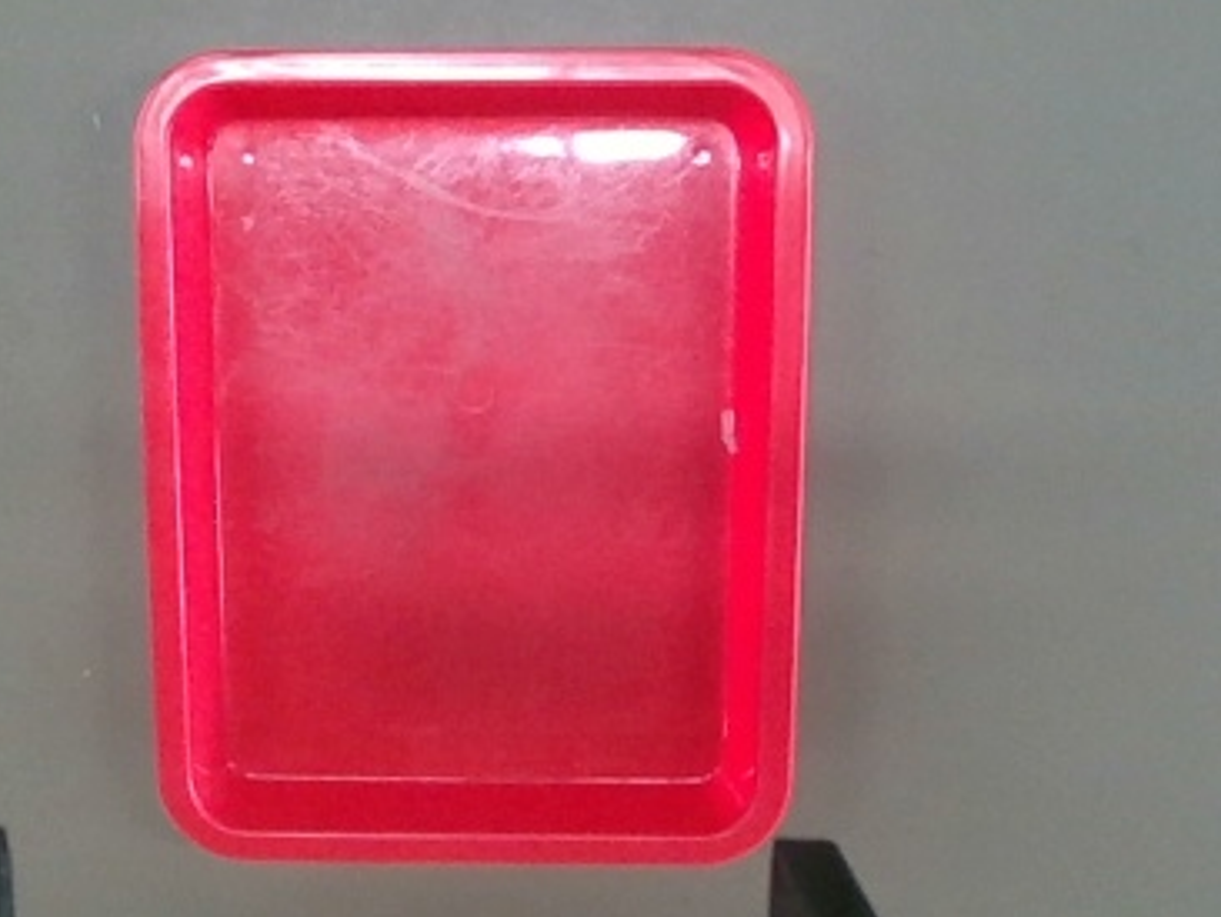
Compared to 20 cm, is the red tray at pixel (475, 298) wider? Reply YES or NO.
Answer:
YES
